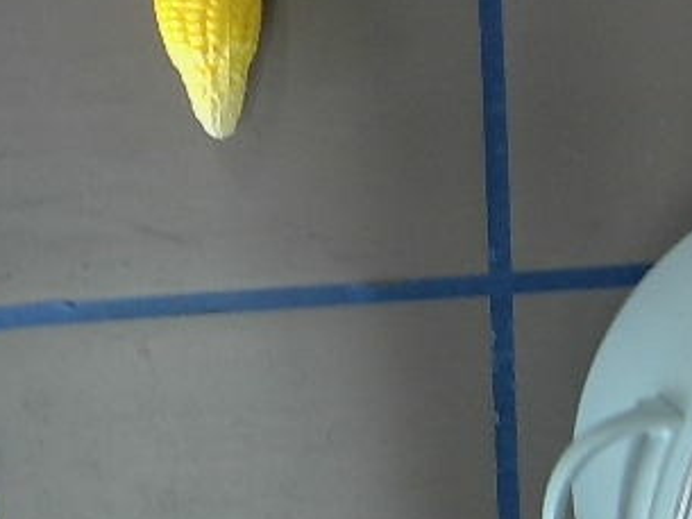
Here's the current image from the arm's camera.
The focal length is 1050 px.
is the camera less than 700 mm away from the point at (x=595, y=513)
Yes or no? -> Yes.
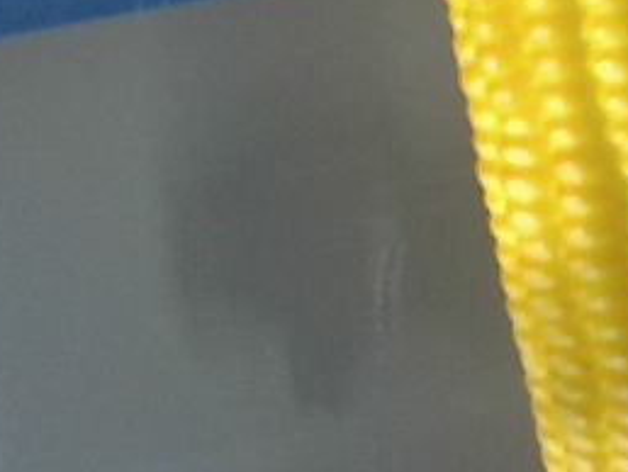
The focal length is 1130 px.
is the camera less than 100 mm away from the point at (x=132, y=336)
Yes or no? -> No.
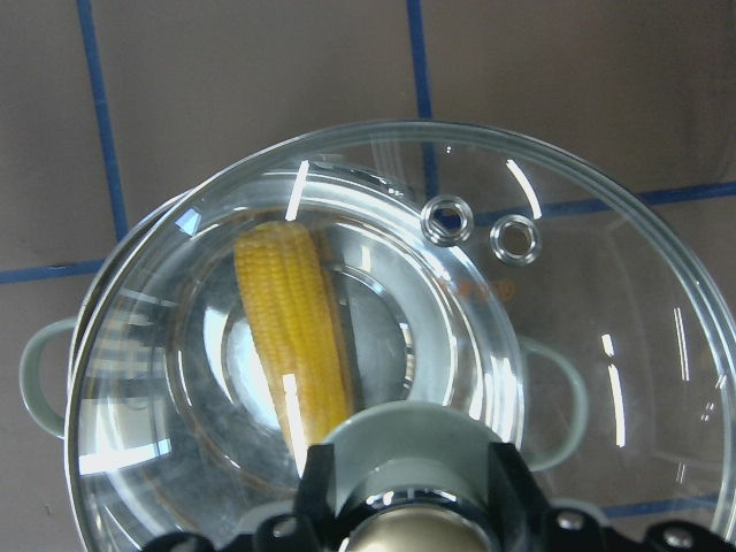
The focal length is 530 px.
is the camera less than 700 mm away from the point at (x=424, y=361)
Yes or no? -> Yes.
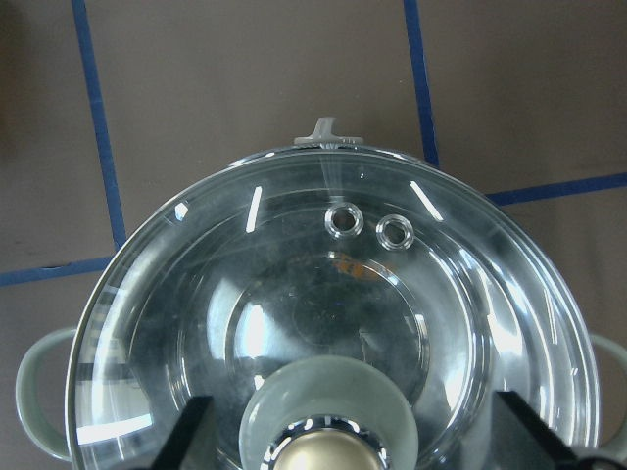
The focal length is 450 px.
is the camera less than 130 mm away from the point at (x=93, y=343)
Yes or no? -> No.
